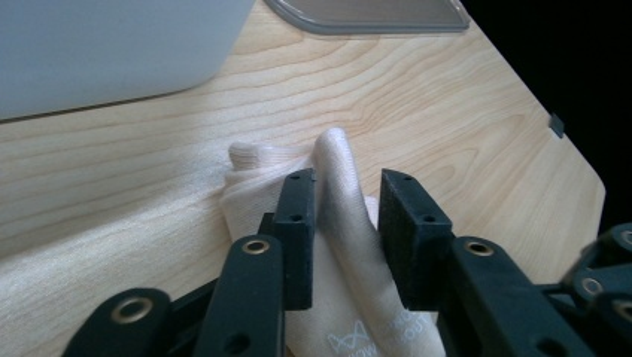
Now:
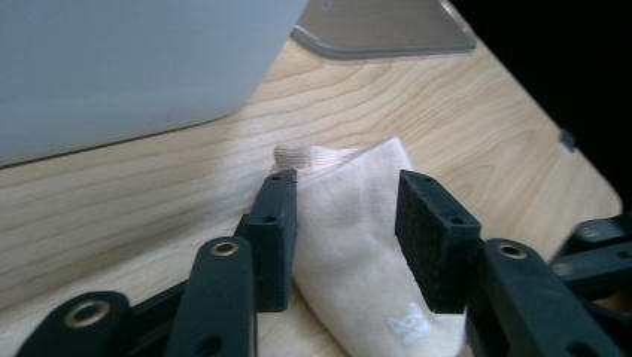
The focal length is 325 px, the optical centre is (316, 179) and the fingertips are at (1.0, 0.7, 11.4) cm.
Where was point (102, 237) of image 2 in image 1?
[49, 208]
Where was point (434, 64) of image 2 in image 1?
[423, 43]
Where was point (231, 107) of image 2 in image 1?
[198, 78]
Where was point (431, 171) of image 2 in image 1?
[413, 151]
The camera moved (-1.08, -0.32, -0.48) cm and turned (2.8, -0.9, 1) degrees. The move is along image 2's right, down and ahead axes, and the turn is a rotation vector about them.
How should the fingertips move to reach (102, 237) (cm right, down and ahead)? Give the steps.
Same point in image 1: (49, 208)
Lens distortion: small
Without the rotation = (49, 208) rotated by (-2.8, 0.9, -1) degrees = (57, 228)
Parallax in x = 57 - 102 = -45 px
Pixels from centre = 57 - 316 = -259 px
Depth = (focal length * move right - pixels from centre * move ahead) / parallax = (325 * (-1.08) - (-259) * (-0.48)) / (-45) = (-351 - 124.32) / (-45) = -475.32 / (-45) = 10.6 cm
Right of the camera = (x - centre x) * depth / focal length = (102 - 316) * 10.6 / 325 = -7.0 cm
Down from the camera = (y - centre y) * depth / focal length = (237 - 179) * 10.6 / 325 = 1.9 cm
Offset = (right, down, depth) - fingertips = (-7.0, 1.9, 10.6) - (1.0, 0.7, 11.4) = (-8.0, 1.2, -0.8) cm
Would the fingertips close on that exact spot? no
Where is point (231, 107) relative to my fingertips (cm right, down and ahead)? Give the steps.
Same point in image 1: (198, 78)
Lens distortion: small
Without the rotation = (198, 78) rotated by (-2.8, 0.9, -1) degrees = (204, 98)
Parallax in x = 204 - 231 = -27 px
Pixels from centre = 204 - 316 = -112 px
Depth = (focal length * move right - pixels from centre * move ahead) / parallax = (325 * (-1.08) - (-112) * (-0.48)) / (-27) = (-351 - 53.76) / (-27) = -404.76 / (-27) = 15.0 cm
Right of the camera = (x - centre x) * depth / focal length = (231 - 316) * 15.0 / 325 = -3.9 cm
Down from the camera = (y - centre y) * depth / focal length = (107 - 179) * 15.0 / 325 = -3.3 cm
Offset = (right, down, depth) - fingertips = (-3.9, -3.3, 15.0) - (1.0, 0.7, 11.4) = (-4.9, -4.0, 3.6) cm
Would the fingertips close on that exact spot? no
